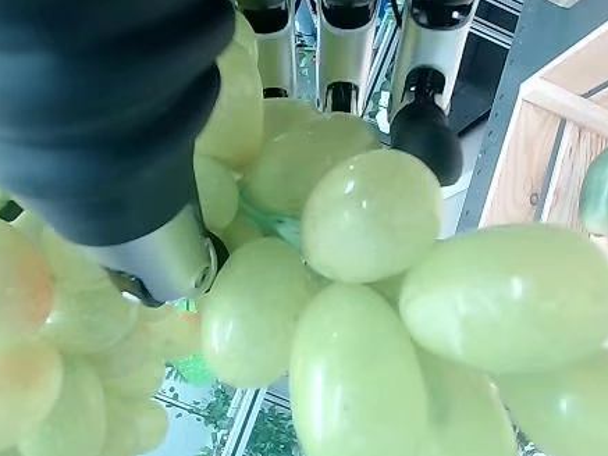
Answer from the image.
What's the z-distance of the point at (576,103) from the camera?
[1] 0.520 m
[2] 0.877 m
[1]
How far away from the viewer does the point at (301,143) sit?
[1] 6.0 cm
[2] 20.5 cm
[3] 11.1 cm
[3]
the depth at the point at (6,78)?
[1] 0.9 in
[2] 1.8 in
[2]
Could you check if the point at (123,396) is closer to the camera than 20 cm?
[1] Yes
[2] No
[1]
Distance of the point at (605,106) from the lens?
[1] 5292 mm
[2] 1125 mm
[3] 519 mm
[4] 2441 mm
[3]
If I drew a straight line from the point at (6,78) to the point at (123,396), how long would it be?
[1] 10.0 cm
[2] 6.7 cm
[1]
